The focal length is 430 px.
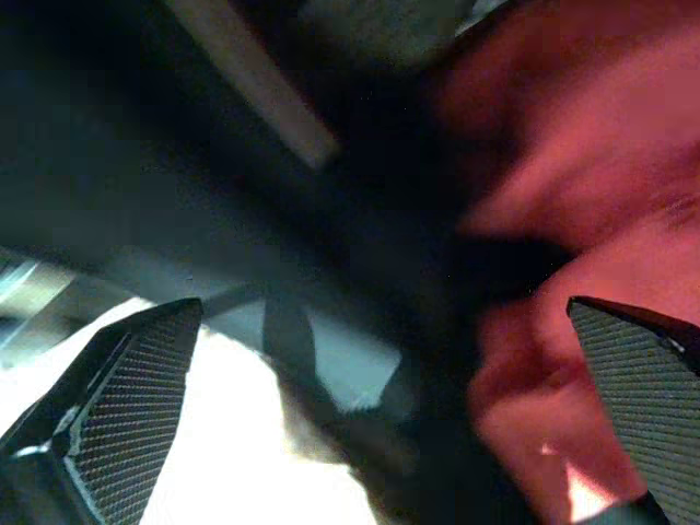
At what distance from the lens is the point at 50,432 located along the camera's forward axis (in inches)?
1.64

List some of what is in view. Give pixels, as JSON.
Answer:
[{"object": "coral red garment", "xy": [580, 220]}]

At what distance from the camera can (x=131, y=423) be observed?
55mm

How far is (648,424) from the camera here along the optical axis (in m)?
0.063

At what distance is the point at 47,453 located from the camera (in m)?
0.040

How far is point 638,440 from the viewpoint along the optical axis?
0.065 meters

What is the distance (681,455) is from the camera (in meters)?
0.057

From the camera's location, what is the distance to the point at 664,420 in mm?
60
